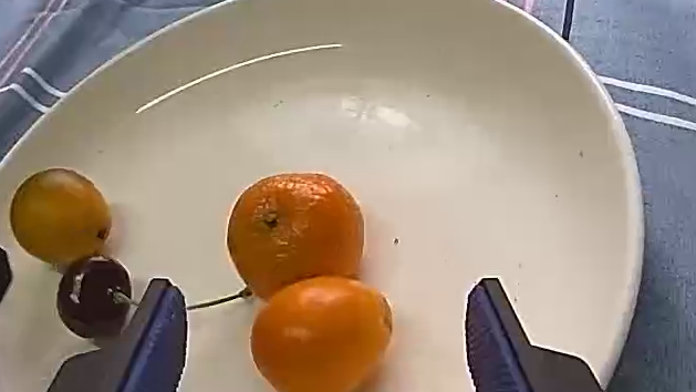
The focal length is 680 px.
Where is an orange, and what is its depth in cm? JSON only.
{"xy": [321, 336], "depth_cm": 17.3}
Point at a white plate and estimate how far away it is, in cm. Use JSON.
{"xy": [480, 145], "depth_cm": 23.3}
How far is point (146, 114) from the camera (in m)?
0.303
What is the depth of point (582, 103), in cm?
20.4
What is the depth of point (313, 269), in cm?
19.7
